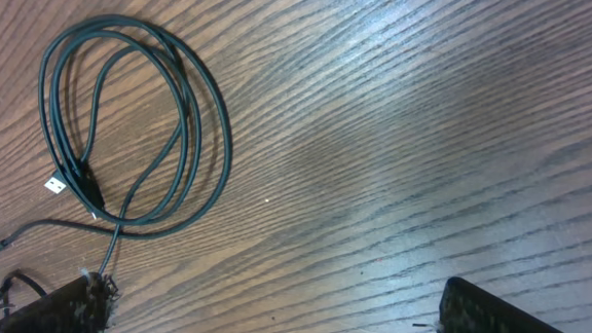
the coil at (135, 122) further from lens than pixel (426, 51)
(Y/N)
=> Y.
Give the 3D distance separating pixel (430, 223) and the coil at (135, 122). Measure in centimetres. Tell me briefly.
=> I'd say 19 cm.
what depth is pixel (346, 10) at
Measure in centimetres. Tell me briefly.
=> I'd estimate 16 cm.
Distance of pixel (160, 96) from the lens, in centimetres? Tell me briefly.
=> About 21 cm from the camera.
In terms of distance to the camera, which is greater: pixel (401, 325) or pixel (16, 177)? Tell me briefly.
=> Pixel (16, 177) is more distant.
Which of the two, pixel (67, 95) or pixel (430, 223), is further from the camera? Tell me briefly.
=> Pixel (67, 95) is deeper.
